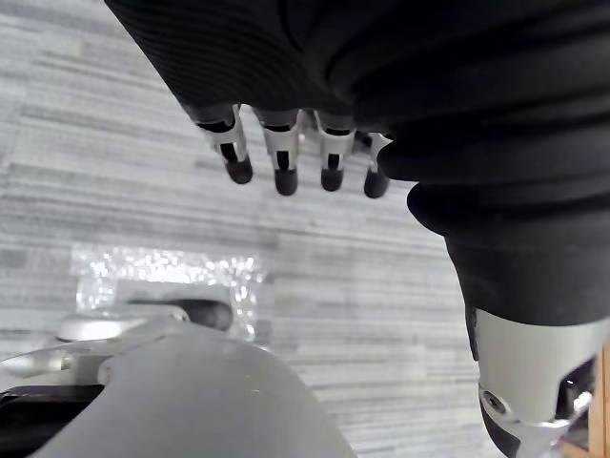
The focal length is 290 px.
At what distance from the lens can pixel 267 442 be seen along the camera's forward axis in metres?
0.07

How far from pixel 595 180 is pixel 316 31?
5.3 centimetres

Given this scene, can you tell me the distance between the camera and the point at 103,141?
52.7cm

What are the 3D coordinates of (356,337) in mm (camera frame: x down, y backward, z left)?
(212, -624, -93)

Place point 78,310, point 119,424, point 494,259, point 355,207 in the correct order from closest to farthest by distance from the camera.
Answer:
1. point 494,259
2. point 119,424
3. point 78,310
4. point 355,207

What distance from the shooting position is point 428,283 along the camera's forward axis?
0.69m

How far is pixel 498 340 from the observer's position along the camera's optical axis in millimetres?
77

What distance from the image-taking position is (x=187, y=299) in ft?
1.75

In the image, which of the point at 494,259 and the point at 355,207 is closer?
the point at 494,259

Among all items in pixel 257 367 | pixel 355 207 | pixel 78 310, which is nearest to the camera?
pixel 257 367

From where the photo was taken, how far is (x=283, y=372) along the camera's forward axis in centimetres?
14.8

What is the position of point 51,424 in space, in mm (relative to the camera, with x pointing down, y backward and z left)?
(103, -159, 146)

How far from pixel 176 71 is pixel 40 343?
61.9 cm

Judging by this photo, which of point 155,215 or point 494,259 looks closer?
point 494,259

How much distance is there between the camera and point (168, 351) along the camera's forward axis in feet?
0.37

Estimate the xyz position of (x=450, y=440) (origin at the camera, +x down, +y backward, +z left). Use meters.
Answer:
(0.468, -0.675, -0.317)

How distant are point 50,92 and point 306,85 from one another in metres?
0.68

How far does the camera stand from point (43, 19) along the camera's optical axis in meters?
0.52

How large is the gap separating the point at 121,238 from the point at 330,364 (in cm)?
46.7

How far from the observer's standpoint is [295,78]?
0.07 meters

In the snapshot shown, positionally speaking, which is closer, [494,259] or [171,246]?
[494,259]

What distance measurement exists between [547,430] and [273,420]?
3.98 inches

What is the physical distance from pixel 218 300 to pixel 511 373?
52.4cm
